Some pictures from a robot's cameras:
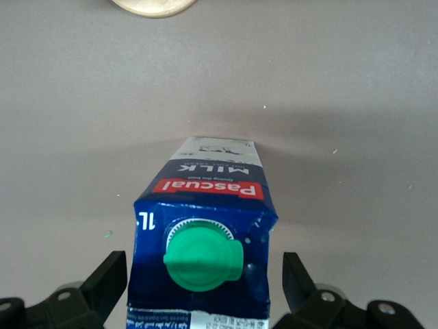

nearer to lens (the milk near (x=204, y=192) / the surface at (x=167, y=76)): the milk near (x=204, y=192)
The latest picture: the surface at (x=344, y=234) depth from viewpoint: 33.3 cm
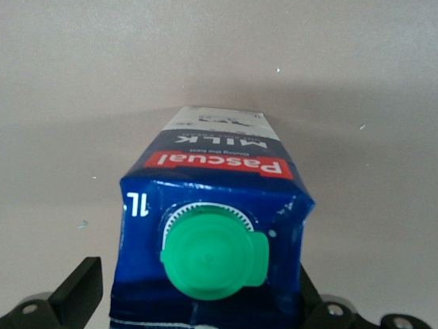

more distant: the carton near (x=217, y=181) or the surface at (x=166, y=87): the surface at (x=166, y=87)
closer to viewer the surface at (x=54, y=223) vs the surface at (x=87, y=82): the surface at (x=87, y=82)
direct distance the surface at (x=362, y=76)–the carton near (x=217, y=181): 22.7 cm
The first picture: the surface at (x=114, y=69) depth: 28.8 cm
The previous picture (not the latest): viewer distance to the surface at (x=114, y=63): 28.6 cm
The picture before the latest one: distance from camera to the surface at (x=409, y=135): 29.7 cm
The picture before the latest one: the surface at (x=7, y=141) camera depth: 31.4 cm
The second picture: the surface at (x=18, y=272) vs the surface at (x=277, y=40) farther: the surface at (x=18, y=272)
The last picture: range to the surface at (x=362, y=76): 27.5 cm
